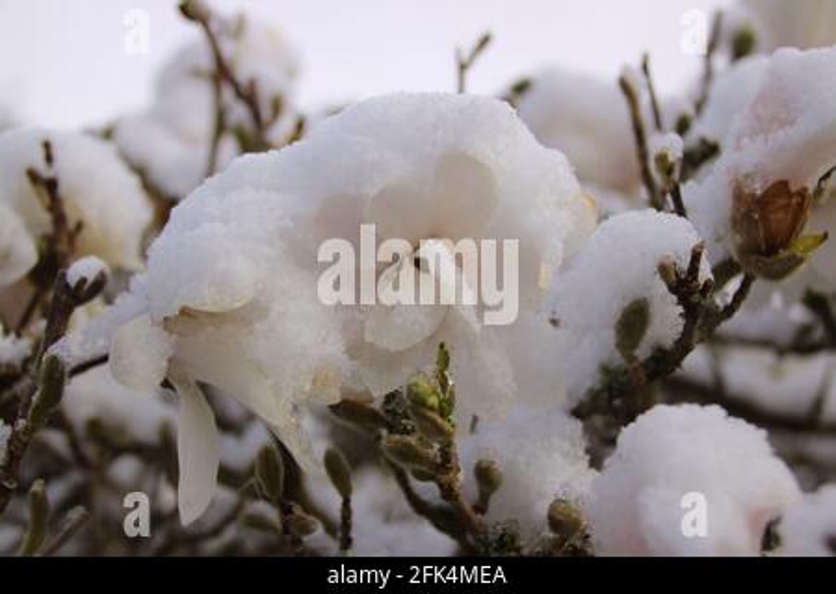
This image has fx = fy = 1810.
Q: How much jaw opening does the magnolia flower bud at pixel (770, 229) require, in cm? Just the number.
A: 2.3
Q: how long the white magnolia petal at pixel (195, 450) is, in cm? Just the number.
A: 4.2
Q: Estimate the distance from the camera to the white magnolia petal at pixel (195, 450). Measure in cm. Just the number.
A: 55.7
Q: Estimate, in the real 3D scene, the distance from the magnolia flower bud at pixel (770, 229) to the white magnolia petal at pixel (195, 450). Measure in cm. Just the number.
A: 20.0
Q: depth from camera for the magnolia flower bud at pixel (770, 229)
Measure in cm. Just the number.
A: 59.6
